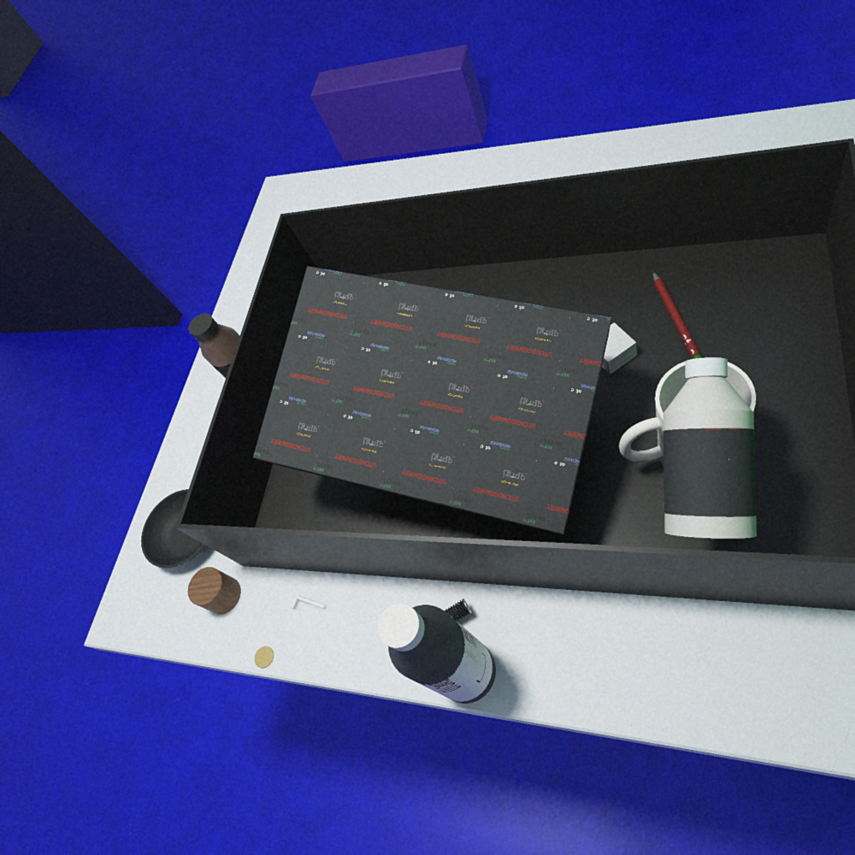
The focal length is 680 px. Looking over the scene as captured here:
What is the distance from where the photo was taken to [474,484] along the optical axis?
1.953ft

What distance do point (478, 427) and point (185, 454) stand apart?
0.427m

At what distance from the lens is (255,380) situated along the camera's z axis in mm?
765

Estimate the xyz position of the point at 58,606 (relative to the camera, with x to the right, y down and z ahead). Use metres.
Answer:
(-0.844, 0.410, 1.564)

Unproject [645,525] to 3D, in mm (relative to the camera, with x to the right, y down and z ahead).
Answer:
(201, 90, 630)

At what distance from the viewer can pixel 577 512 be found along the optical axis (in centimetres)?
65.6

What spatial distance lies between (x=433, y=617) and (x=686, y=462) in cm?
21.6

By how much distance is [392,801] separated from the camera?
1.150 meters

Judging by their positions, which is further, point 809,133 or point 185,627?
point 809,133

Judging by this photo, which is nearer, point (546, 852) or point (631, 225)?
point (631, 225)

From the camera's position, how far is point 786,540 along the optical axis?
58.7cm

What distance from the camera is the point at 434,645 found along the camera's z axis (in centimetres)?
49.0

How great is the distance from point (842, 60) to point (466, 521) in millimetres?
1634

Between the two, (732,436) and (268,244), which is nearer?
(732,436)

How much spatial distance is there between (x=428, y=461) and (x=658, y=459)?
0.226 metres

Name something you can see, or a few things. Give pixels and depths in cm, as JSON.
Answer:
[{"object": "pen", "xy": [676, 318], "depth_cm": 71.3}, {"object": "cylinder", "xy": [214, 590], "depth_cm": 69.8}]

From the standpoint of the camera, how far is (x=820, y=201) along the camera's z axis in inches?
26.85

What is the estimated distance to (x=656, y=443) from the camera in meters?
0.664
